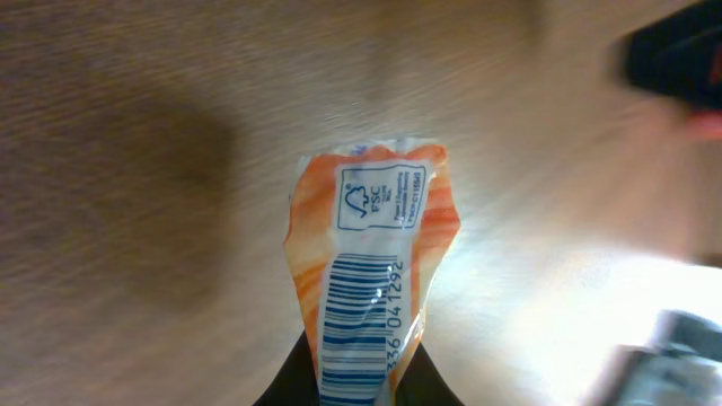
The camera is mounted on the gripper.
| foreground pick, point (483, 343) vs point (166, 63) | Point (166, 63). |
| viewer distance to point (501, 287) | 23.1 cm. |
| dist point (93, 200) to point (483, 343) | 21.9 cm. |
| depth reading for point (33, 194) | 8.9 cm. |
